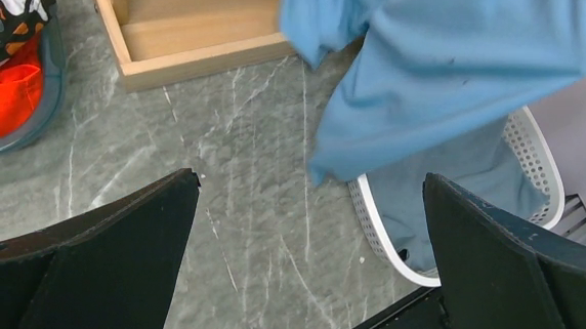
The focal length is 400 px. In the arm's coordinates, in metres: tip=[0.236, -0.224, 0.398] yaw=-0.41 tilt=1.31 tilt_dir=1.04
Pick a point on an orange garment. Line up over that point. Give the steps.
Orange garment: at (22, 74)
Going straight down, the gripper lands at: (189, 262)
Offset right in the picture ~ -0.196 m
Offset up in the picture ~ 0.165 m
Picture right, in the arm's axes = (cos(yaw), sin(yaw)) = (cos(-0.41), sin(-0.41)) = (0.917, -0.399)
Picture up, in the arm's axes = (-sin(yaw), cos(yaw)) = (0.399, 0.917)
Move = offset right * picture right + offset up * picture up = -0.196 * (0.917, -0.399) + 0.165 * (0.399, 0.917) = (-0.114, 0.230) m
New position = tip + move = (0.236, -0.224) + (-0.114, 0.230) = (0.122, 0.006) m
Distance to move = sqrt((-0.114)**2 + 0.230**2) = 0.257 m
Lined up to begin with (within 0.02 m)? 0.257 >= 0.02, so no
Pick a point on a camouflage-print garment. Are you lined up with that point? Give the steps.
Camouflage-print garment: at (28, 1)
Going straight down, the gripper lands at: (189, 262)
Offset right in the picture ~ -0.199 m
Offset up in the picture ~ 0.227 m
Picture right, in the arm's axes = (cos(yaw), sin(yaw)) = (cos(-0.41), sin(-0.41)) = (0.917, -0.399)
Picture up, in the arm's axes = (-sin(yaw), cos(yaw)) = (0.399, 0.917)
Move = offset right * picture right + offset up * picture up = -0.199 * (0.917, -0.399) + 0.227 * (0.399, 0.917) = (-0.092, 0.288) m
New position = tip + move = (0.236, -0.224) + (-0.092, 0.288) = (0.144, 0.064) m
Distance to move = sqrt((-0.092)**2 + 0.288**2) = 0.302 m
Lined up (within 0.02 m)? 0.302 >= 0.02, so no
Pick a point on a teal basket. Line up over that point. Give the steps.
Teal basket: at (51, 48)
Going straight down, the gripper lands at: (189, 262)
Offset right in the picture ~ -0.177 m
Offset up in the picture ~ 0.198 m
Picture right, in the arm's axes = (cos(yaw), sin(yaw)) = (cos(-0.41), sin(-0.41)) = (0.917, -0.399)
Picture up, in the arm's axes = (-sin(yaw), cos(yaw)) = (0.399, 0.917)
Move = offset right * picture right + offset up * picture up = -0.177 * (0.917, -0.399) + 0.198 * (0.399, 0.917) = (-0.083, 0.252) m
New position = tip + move = (0.236, -0.224) + (-0.083, 0.252) = (0.153, 0.028) m
Distance to move = sqrt((-0.083)**2 + 0.252**2) = 0.265 m
Lined up to begin with (within 0.02 m)? 0.265 >= 0.02, so no
